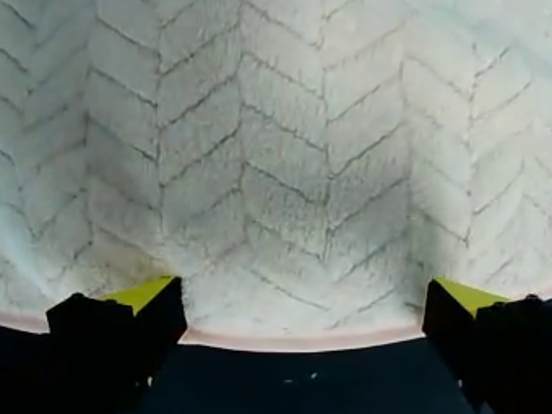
**How far is point (x=260, y=356) from me, looking through this camera? (in cm) No need to be exact. Write numbers in words.**
Eleven centimetres

**What's the 3D distance point (x=289, y=187) to point (x=244, y=81)? (in cm) No need to be exact. Write numbers in words.**
Three centimetres

**How far are point (x=280, y=54) and point (x=291, y=231) from each other? (in cm) No need to be exact. Write numbers in words.**
Five centimetres

**How far does point (x=244, y=81) lie from the point of view of this shot? (in cm) No need to be exact. Write numbers in words.**
Ten centimetres

**Give the depth of point (x=185, y=388) relative to the camera. (in cm) No need to be exact. Write numbers in words.**
Eleven centimetres

**I need to know if point (x=280, y=54) is closer than 4 centimetres to the camera. Reply YES or NO.**
NO

**What's the depth of point (x=289, y=187) in this frame? (in cm) No need to be exact. Write numbers in words.**
Ten centimetres

**camera to point (x=143, y=80) distance pls
(in cm) No need to be exact. Write numbers in words.**
Ten centimetres

